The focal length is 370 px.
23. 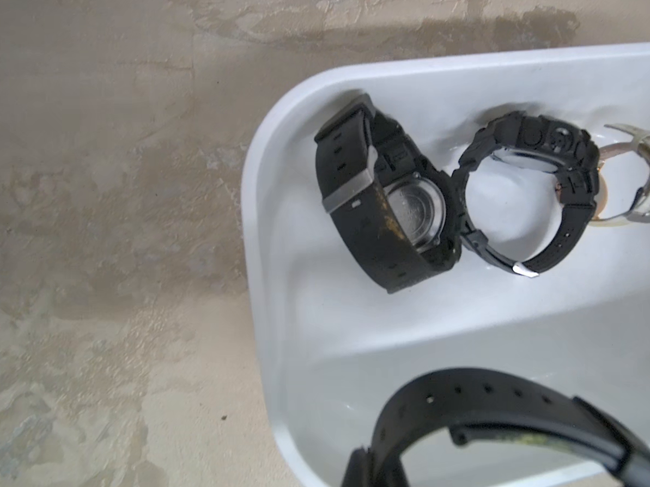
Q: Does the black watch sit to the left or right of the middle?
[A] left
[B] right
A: B
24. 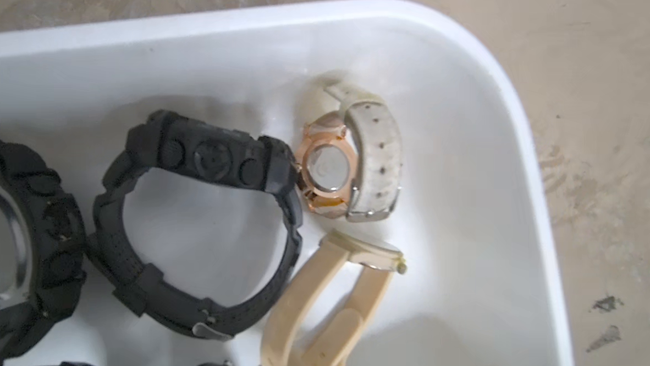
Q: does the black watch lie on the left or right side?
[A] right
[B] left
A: B
